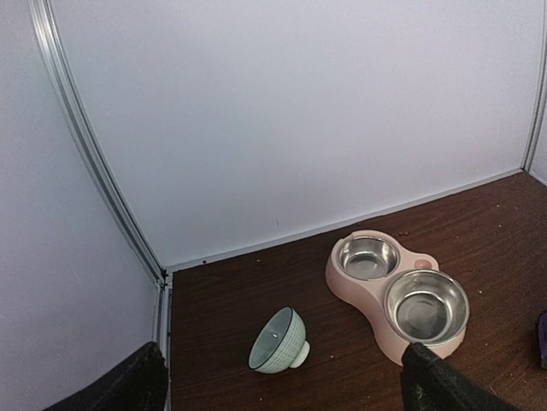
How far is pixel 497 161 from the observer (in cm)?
70.5

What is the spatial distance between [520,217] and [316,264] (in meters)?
0.557

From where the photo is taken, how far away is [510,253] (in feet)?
1.614

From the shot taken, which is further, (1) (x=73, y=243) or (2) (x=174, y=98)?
(2) (x=174, y=98)

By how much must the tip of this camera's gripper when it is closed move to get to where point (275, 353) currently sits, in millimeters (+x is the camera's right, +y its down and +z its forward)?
(-8, 131, 260)

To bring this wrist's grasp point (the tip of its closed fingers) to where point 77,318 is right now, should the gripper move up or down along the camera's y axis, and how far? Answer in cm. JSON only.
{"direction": "down", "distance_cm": 9.2}

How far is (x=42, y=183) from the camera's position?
0.309 meters

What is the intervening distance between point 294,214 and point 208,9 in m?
0.456

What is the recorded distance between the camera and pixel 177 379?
1.356ft

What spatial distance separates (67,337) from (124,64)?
1.424 ft

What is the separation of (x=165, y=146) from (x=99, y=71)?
192mm

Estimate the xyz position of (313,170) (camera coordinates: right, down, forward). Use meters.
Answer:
(0.068, -0.091, 0.599)

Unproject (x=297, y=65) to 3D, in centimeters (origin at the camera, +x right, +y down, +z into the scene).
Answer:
(3.0, -26.7, 47.2)

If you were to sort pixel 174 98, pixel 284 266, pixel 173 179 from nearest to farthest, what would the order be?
pixel 174 98 → pixel 173 179 → pixel 284 266

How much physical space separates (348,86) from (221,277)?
0.467 m

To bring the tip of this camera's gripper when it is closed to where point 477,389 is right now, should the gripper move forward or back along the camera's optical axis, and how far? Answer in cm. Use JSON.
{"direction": "back", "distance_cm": 3.6}

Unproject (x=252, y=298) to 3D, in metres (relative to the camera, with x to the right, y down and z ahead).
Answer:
(-0.055, 0.162, 0.539)

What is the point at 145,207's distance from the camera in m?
0.560

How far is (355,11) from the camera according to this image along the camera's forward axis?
42.9 centimetres

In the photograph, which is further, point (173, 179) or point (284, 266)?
point (284, 266)

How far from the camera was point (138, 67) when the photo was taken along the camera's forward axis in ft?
1.345

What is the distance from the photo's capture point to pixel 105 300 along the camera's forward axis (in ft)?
1.334

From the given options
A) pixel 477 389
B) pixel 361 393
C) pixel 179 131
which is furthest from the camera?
pixel 179 131

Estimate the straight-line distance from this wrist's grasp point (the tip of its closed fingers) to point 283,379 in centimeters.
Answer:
36.7

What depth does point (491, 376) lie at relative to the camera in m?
0.318

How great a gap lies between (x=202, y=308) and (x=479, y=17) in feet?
2.951

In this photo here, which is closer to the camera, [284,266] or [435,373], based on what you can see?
[435,373]
